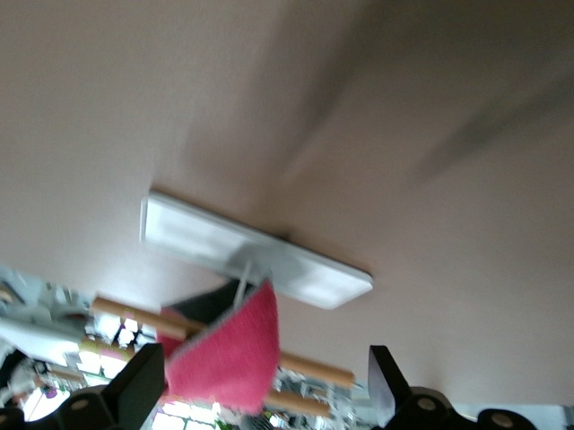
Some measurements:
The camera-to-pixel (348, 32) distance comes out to 6 inches.
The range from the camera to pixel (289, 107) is 8 inches.
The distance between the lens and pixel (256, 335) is 11 inches.
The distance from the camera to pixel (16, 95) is 9 inches.
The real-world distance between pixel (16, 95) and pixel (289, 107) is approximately 8 inches.
